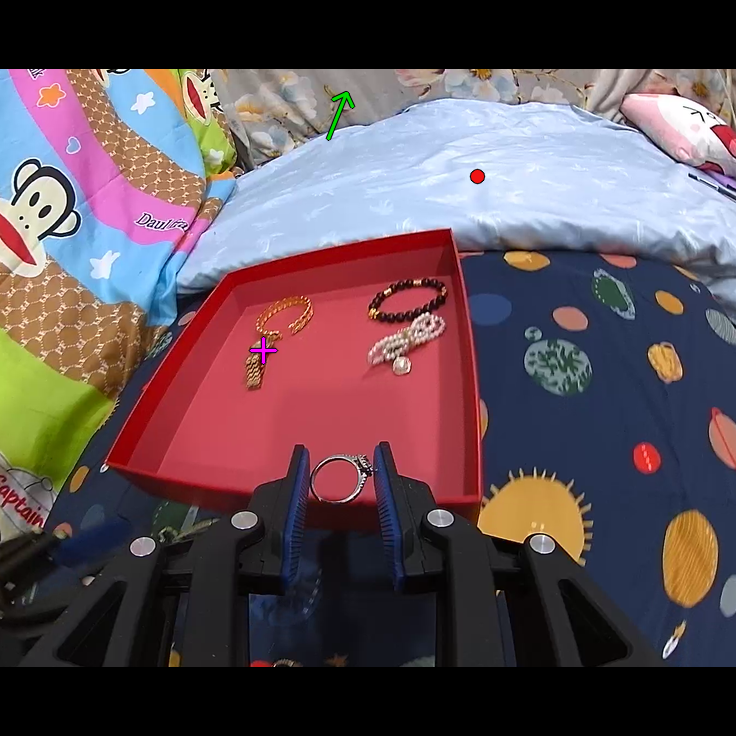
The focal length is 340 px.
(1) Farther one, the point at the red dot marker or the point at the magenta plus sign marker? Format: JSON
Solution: {"value": "point at the red dot marker"}
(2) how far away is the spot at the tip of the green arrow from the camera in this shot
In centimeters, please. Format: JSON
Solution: {"value_cm": 79.5}
